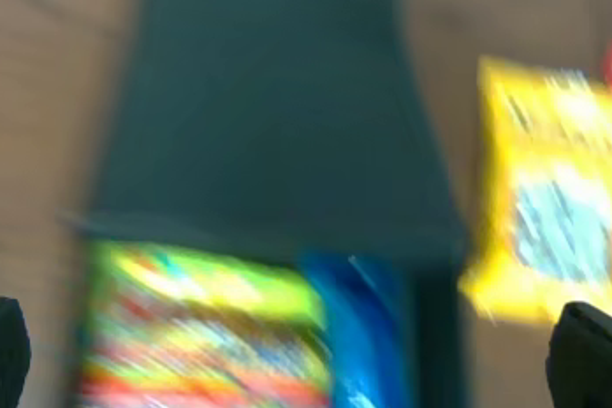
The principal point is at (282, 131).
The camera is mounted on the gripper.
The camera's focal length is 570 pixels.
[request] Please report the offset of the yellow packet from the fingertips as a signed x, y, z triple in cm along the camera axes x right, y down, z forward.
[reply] 19.4, -3.5, 29.8
